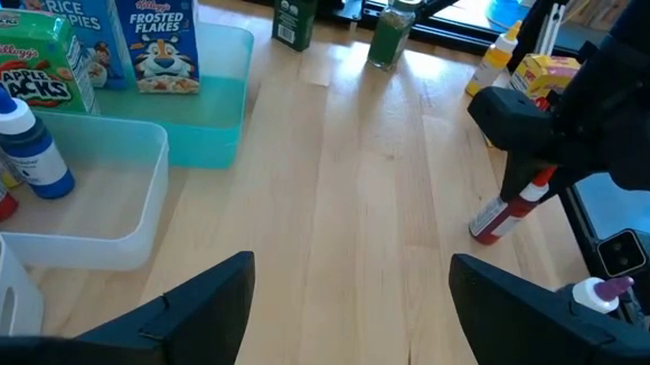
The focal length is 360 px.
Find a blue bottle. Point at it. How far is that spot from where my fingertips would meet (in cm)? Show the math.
Where the fingertips would meet: pixel (351, 268), depth: about 11.0 cm
Blue bottle: pixel (21, 134), depth: about 28.2 cm
Forward = object depth - fingertip depth = 28.2 - 11.0 = 17.2 cm
Right of the fingertips: about -24.3 cm
Down from the fingertips: about -7.4 cm
Straight-line distance = sqrt(forward^2 + right^2 + down^2) = sqrt(17.2^2 + (-24.3)^2 + (-7.4)^2) = 30.7 cm
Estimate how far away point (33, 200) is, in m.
0.338
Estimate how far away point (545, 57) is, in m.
0.433
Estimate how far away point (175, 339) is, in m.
0.061
